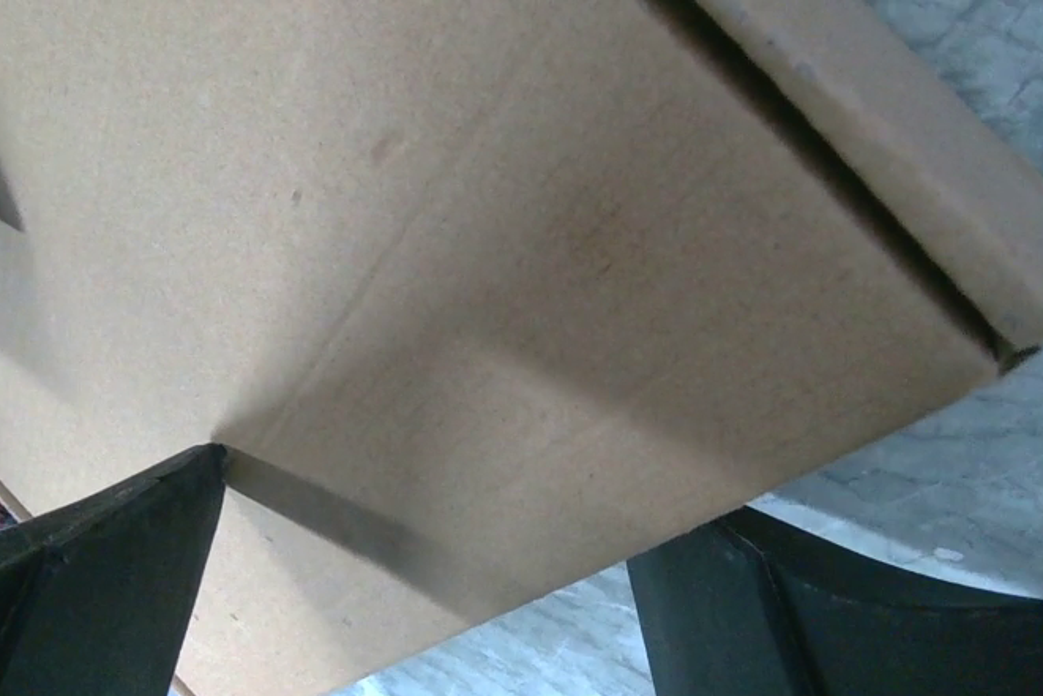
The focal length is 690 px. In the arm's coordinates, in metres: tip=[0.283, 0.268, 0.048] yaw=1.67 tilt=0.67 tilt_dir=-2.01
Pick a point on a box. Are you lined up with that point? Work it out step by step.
Box: at (546, 261)
Going straight down, the gripper lands at: (418, 461)
Gap right in the picture ≈ 0.038 m
Gap up in the picture ≈ 0.064 m
Picture right, in the arm's axes = (cos(yaw), sin(yaw)) = (cos(1.67), sin(1.67)) = (-0.099, 0.995)
Picture up, in the arm's axes = (-sin(yaw), cos(yaw)) = (-0.995, -0.099)
Move = gap right · picture right + gap up · picture up = 0.038 · (-0.099, 0.995) + 0.064 · (-0.995, -0.099) = (-0.067, 0.031) m
New position = tip + move = (0.283, 0.268) + (-0.067, 0.031) = (0.216, 0.299) m
Distance to move = √((-0.067)² + 0.031²) = 0.074 m
Lined up (within 0.02 m)? 0.074 ≥ 0.02, so no
